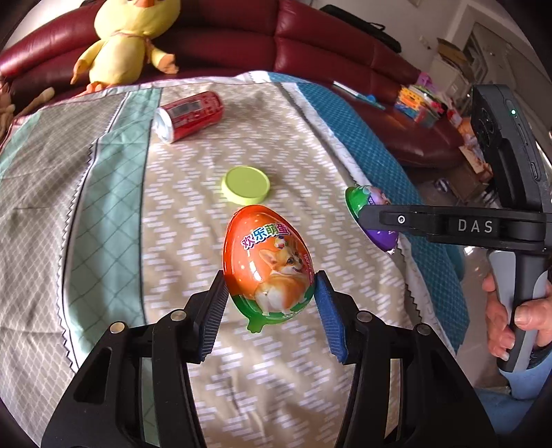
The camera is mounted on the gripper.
Q: Between the surface at (394, 376) and the orange egg at (267, 262), which is at greater depth?
A: the surface at (394, 376)
Q: Between the purple egg at (379, 237) and the red can at (188, 115), which is at greater depth?
A: the red can
Q: Between the surface at (393, 169) and the patchwork cloth at (103, 214), which is at greater depth?
A: the surface at (393, 169)
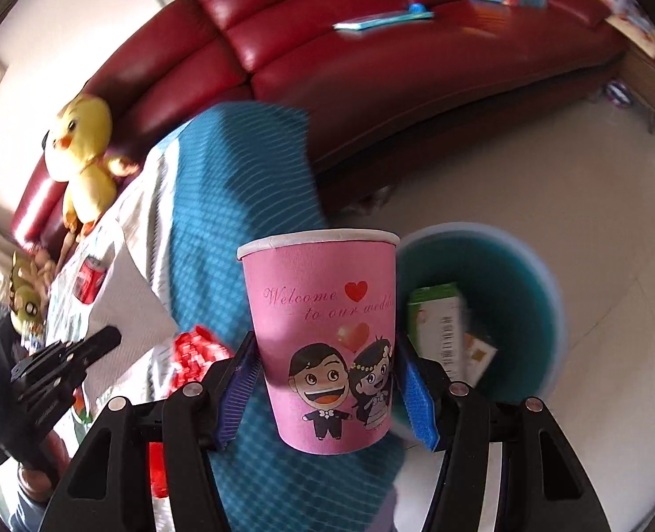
Q: Between the cup at (326, 321) and the surface at (554, 185), which is at greater depth?
A: the surface at (554, 185)
Q: Between the towel at (127, 303) and the bin at (530, 303), which is at greater depth?
A: the bin
Q: Between the surface at (547, 214) and the surface at (381, 84), which is at greater depth?
A: the surface at (547, 214)
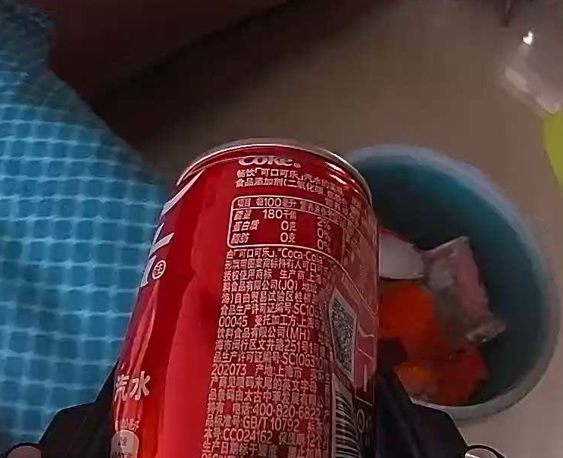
Q: Between the blue trash bin at (529, 246) and the red Coca-Cola can at (256, 368), which is at greater depth?
A: the blue trash bin
Q: Between the surface at (218, 68) and the lid at (560, 142), which is at greater depth?
A: the surface at (218, 68)
Q: Between the surface at (14, 18) and the surface at (454, 70), which is at greater depth?
A: the surface at (454, 70)
